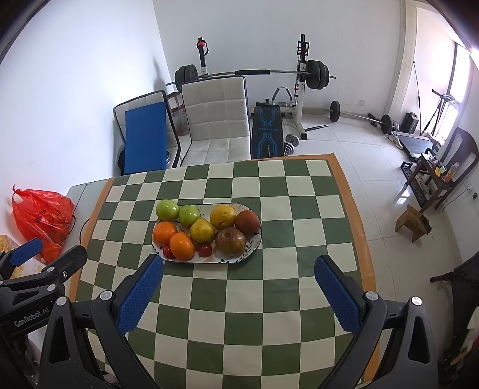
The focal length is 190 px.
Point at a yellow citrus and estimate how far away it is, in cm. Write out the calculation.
Position in the image: (222, 215)
Edge pixels: (209, 219), (236, 214)
Apparent size = √((236 − 209)² + (219 − 214)²) = 27 px
True size ≈ 6.1 cm
Depth = focal length × true size / apparent size = 190 × 6.1 / 27 = 42.9 cm
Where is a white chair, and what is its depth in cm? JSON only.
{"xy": [215, 117], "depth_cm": 105.1}
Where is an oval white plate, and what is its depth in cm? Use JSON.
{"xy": [253, 245], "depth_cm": 39.8}
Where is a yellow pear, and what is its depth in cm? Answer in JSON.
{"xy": [202, 230], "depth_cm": 38.5}
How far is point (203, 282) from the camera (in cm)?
37.6
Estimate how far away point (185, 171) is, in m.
0.581
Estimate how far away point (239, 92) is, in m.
0.924
